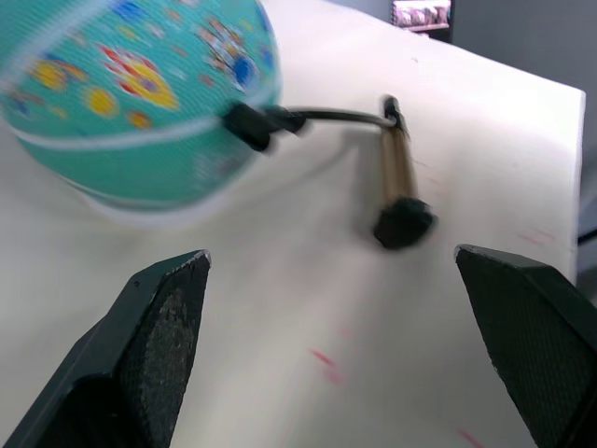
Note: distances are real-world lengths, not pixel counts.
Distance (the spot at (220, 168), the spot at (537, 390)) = 175mm
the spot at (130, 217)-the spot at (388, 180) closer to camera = the spot at (130, 217)
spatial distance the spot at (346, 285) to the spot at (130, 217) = 157mm
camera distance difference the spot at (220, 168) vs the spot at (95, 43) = 54mm
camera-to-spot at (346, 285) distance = 243mm
